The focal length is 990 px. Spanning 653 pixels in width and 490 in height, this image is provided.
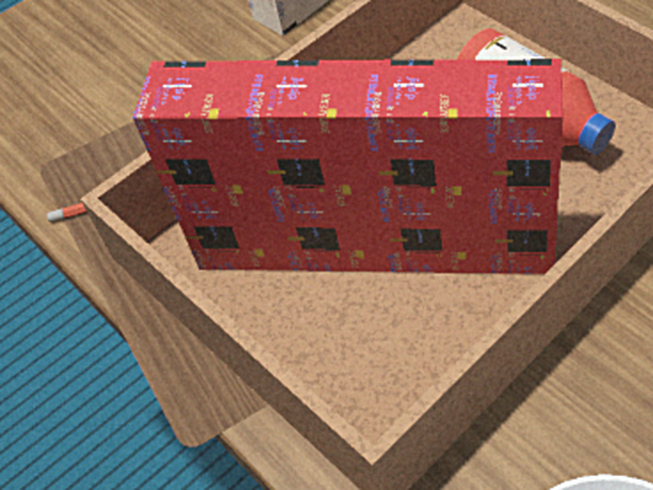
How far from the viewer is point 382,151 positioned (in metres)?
0.628

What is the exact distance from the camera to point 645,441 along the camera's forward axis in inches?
25.02

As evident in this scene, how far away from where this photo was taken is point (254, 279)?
754mm

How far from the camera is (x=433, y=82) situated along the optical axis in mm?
612

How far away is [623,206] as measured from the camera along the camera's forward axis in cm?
65.4

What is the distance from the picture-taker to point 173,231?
0.793 meters

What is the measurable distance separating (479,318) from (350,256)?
0.105m

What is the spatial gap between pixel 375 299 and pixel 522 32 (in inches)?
11.82

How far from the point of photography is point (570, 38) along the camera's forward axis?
0.818 metres

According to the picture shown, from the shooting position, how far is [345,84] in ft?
2.039

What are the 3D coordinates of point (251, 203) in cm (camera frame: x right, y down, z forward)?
(-5.1, -2.9, 69.0)

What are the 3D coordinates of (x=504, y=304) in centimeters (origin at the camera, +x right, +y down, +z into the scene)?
(12.9, 4.3, 70.8)

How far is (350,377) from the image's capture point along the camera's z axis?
693mm

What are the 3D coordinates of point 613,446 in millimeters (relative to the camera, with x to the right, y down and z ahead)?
(187, 131, 637)
